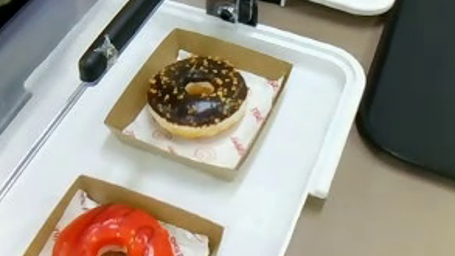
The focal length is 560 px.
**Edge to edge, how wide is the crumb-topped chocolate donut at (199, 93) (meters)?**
Approximately 0.090 meters

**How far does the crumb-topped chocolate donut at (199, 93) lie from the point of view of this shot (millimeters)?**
Approximately 517 millimeters

